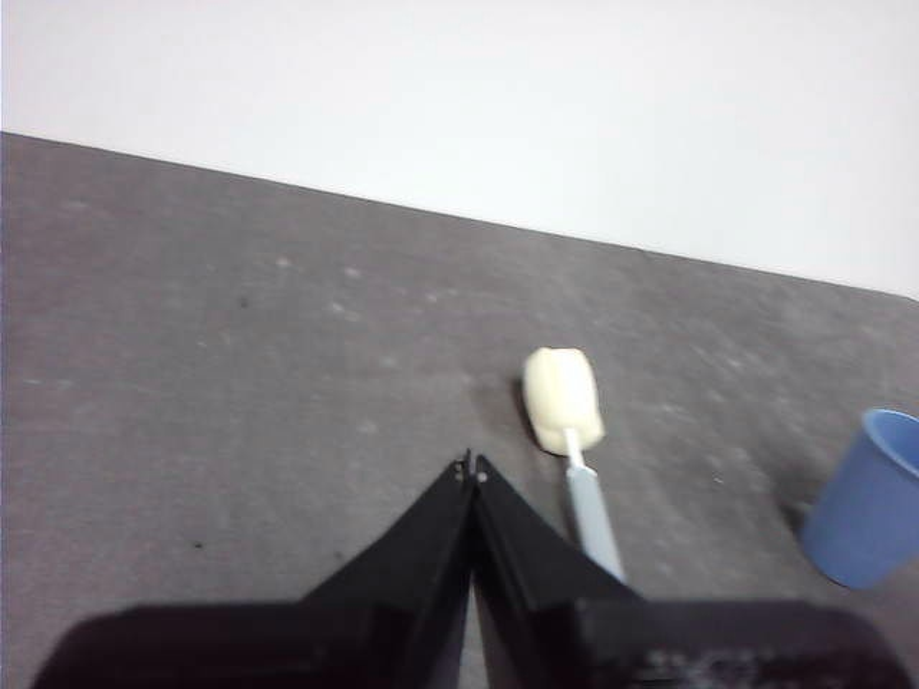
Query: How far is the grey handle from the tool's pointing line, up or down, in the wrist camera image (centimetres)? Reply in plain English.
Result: In the gripper's frame, the grey handle sits relative to its pointing line, up or down, at 17.7 centimeters down.
